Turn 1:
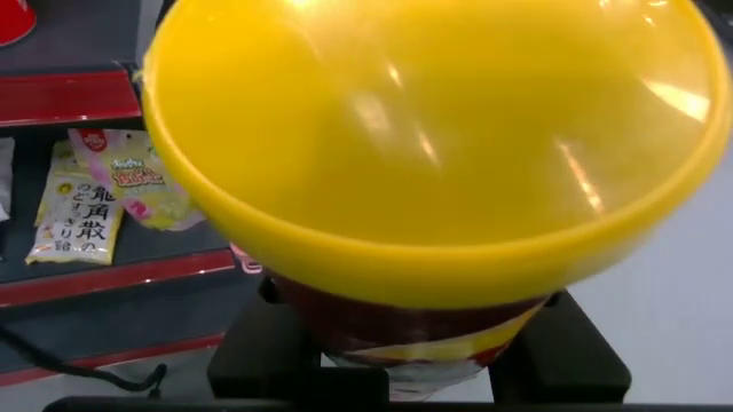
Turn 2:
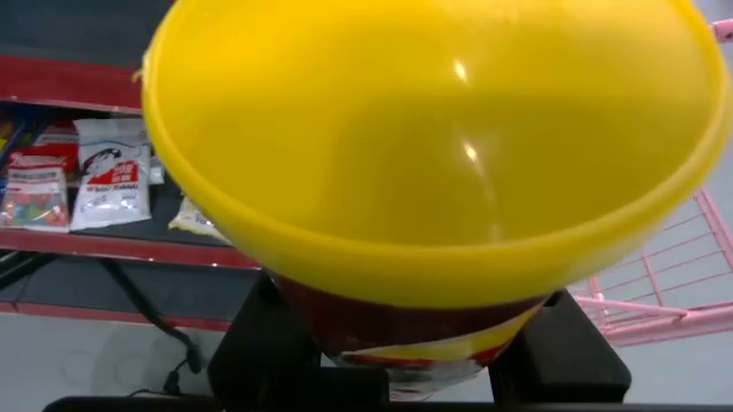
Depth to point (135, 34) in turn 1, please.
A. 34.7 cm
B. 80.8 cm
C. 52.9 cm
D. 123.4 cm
A. 34.7 cm
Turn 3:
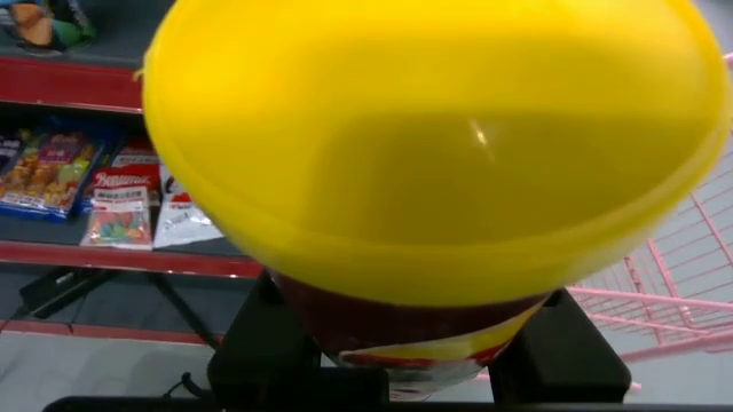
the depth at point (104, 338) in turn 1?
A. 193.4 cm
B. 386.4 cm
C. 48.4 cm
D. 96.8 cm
D. 96.8 cm
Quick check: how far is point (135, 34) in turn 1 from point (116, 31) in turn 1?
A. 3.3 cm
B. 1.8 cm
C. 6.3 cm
B. 1.8 cm
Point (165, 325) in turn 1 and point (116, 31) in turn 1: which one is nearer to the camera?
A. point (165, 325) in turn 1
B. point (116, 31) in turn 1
B. point (116, 31) in turn 1
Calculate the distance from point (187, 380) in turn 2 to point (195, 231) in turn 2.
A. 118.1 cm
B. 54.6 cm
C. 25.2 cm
B. 54.6 cm
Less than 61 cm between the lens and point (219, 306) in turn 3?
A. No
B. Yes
A. No
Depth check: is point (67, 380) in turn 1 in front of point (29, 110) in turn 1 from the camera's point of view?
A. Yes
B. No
B. No
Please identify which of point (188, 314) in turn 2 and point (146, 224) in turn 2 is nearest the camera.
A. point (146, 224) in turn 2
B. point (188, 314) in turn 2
A. point (146, 224) in turn 2
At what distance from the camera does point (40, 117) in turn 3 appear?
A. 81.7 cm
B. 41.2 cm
A. 81.7 cm
